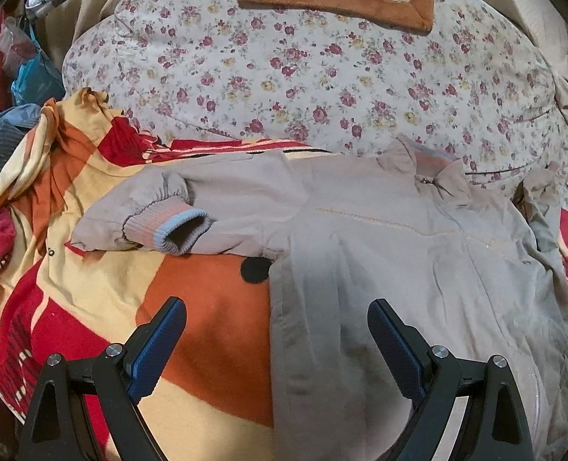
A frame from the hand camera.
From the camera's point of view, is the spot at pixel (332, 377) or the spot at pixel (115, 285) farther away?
spot at pixel (115, 285)

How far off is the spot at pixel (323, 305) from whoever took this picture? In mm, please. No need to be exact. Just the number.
163

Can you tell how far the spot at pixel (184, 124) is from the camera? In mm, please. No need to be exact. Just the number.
397

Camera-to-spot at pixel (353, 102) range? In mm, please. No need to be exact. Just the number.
365

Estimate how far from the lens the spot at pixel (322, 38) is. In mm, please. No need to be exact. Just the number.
339

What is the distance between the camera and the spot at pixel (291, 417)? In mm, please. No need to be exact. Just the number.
113

